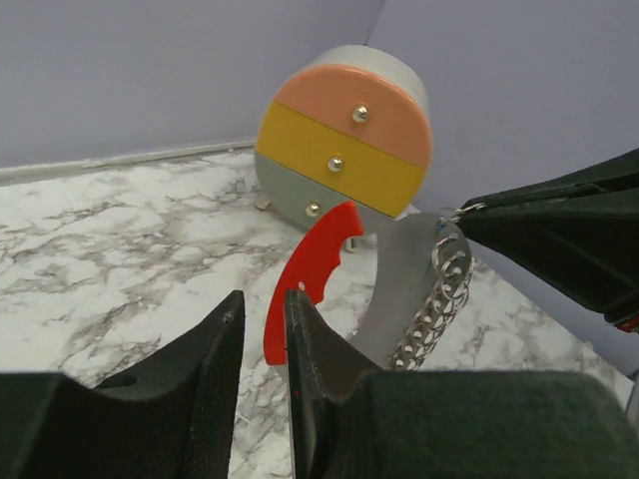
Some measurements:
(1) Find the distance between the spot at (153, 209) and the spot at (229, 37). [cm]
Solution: About 29.2 centimeters.
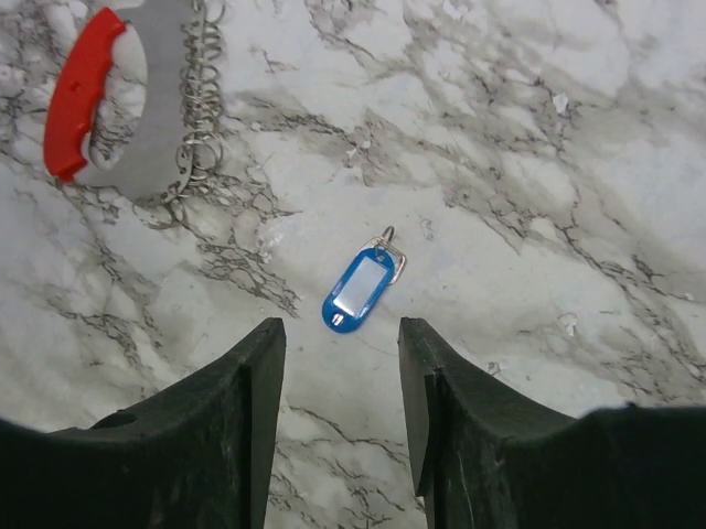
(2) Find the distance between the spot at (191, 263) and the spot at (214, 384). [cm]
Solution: About 18.7 centimeters.
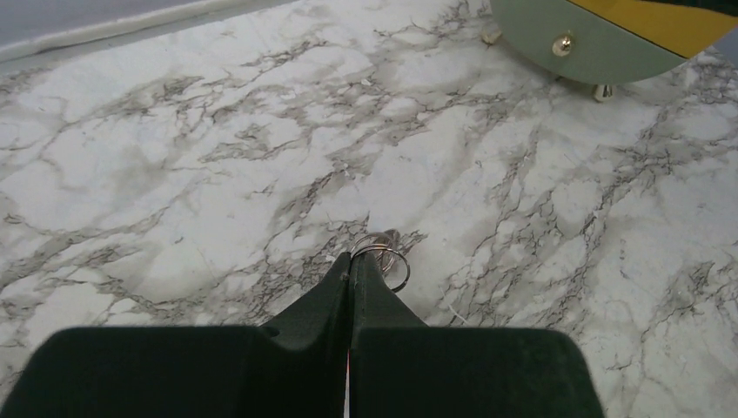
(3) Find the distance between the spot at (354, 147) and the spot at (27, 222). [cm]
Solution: About 28.1 centimeters.
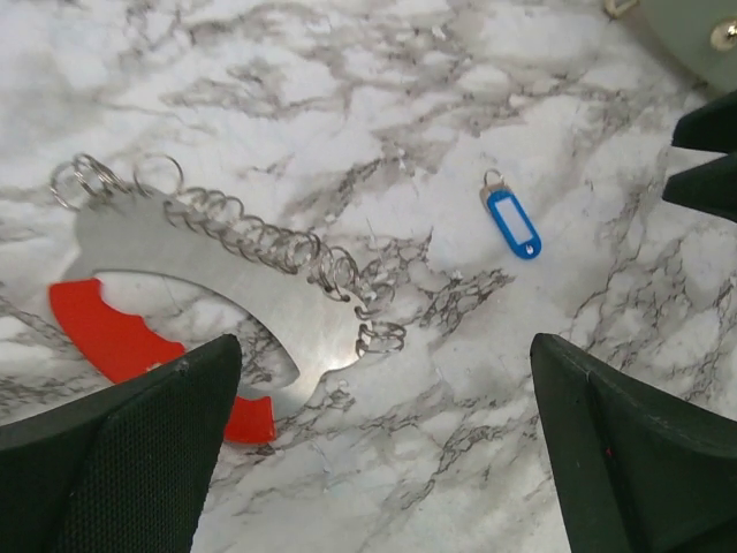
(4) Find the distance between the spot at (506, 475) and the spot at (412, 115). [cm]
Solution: About 22.1 centimeters.
